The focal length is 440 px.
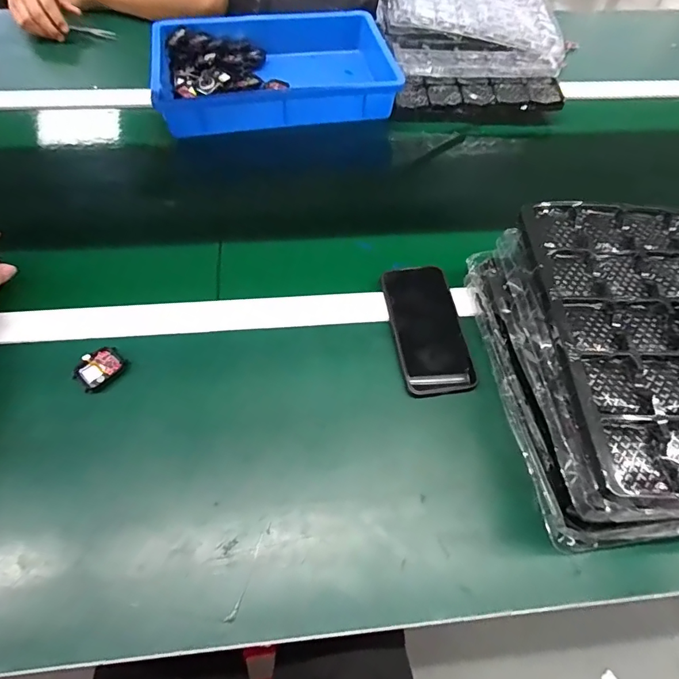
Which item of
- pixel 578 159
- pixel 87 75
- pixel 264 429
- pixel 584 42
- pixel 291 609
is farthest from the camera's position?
pixel 584 42

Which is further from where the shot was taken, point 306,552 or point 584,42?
point 584,42

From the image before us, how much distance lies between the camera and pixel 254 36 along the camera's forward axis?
0.785m

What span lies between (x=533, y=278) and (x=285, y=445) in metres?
0.285

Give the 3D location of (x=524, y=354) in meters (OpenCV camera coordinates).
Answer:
(0.179, 0.015, 0.426)

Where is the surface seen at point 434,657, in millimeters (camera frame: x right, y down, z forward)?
(208, 697, 965)

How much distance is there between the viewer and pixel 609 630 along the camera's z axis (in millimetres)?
958

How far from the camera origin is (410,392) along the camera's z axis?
1.521 feet

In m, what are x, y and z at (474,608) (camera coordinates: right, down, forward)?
(0.116, 0.232, 0.380)

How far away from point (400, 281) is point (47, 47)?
806 mm

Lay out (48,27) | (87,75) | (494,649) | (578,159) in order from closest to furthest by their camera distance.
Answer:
(48,27), (87,75), (494,649), (578,159)

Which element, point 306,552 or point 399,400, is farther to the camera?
point 399,400

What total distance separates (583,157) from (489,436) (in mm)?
1099

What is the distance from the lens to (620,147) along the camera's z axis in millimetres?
1172

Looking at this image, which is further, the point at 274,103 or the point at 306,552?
the point at 274,103

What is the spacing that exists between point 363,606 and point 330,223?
3.124 ft

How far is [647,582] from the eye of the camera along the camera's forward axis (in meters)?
0.398

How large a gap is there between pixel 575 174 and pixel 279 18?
0.902 metres

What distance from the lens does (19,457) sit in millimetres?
432

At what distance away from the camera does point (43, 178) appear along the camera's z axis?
128.7cm

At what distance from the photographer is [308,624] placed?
369 mm

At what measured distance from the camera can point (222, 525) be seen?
0.403 metres

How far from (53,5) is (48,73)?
338 millimetres
